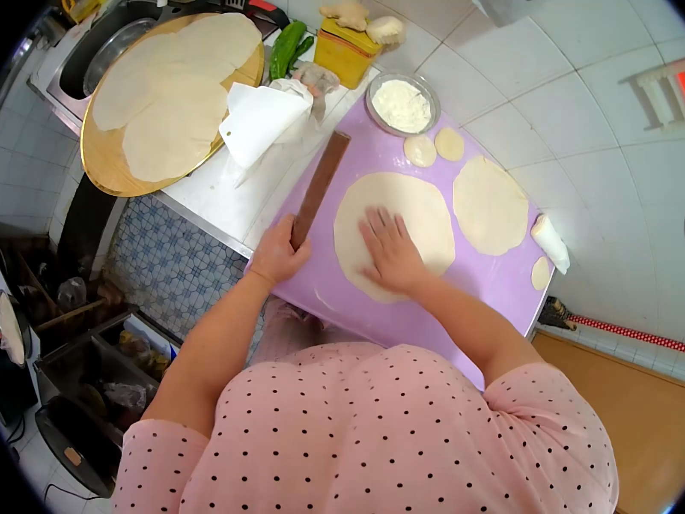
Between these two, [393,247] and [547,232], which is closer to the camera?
[393,247]

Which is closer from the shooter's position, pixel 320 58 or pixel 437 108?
pixel 320 58

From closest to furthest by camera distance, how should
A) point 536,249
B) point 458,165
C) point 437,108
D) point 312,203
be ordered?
point 312,203
point 437,108
point 458,165
point 536,249

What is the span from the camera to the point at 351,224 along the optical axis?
18.35 inches

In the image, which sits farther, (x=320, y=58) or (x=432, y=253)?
(x=432, y=253)

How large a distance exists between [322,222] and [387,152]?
0.597 ft

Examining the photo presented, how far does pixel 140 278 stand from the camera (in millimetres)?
1088

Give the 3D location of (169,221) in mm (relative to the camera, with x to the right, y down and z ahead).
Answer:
(-862, -173, 1101)

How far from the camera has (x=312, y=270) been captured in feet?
1.51

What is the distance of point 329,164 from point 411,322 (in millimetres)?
345

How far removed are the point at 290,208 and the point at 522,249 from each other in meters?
0.57

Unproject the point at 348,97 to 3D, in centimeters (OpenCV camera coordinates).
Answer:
(0.8, -31.2, 45.1)

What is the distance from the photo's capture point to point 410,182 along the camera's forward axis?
483 mm

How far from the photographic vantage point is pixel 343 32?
305 mm

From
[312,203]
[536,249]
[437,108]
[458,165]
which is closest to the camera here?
[312,203]

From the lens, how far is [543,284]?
1.965 ft

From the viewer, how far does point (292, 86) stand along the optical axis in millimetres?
378

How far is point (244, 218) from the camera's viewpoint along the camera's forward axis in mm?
432

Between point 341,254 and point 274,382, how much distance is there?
0.28 m

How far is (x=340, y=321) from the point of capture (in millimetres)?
483

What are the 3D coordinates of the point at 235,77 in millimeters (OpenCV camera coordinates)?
(-204, -327, 374)

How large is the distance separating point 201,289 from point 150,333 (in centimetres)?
36.7

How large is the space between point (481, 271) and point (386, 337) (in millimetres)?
264
